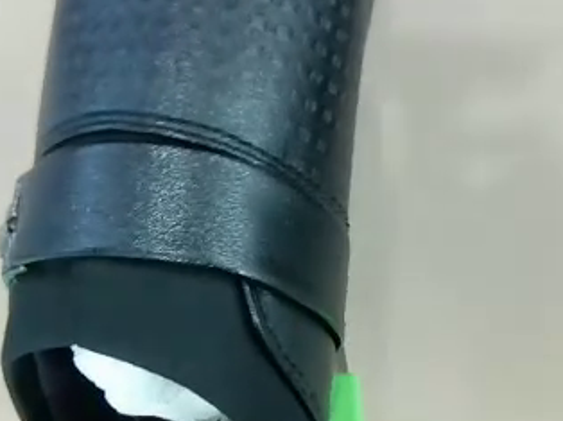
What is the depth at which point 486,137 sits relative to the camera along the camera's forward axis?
0.853 ft

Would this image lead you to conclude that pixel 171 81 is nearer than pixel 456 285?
Yes

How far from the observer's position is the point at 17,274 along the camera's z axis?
11.2 cm

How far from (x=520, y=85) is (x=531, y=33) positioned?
2.3 centimetres

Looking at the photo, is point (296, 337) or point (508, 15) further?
point (508, 15)

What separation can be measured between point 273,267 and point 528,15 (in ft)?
0.645

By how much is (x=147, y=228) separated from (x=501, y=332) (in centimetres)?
21.3

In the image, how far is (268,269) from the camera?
108mm

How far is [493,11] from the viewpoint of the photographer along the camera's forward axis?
0.251 metres

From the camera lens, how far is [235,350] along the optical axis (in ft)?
0.342

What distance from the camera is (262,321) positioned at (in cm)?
10.6

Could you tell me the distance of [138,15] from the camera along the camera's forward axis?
4.49 inches

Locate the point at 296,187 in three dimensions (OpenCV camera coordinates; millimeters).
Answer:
(3, -4, 116)

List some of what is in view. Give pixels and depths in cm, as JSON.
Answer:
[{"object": "glossy black shoe", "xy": [208, 111], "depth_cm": 11.1}]

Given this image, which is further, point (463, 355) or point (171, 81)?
point (463, 355)

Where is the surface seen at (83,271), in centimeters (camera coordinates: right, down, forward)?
(-3.3, 1.0, 10.5)

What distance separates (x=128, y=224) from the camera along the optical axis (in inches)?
4.11
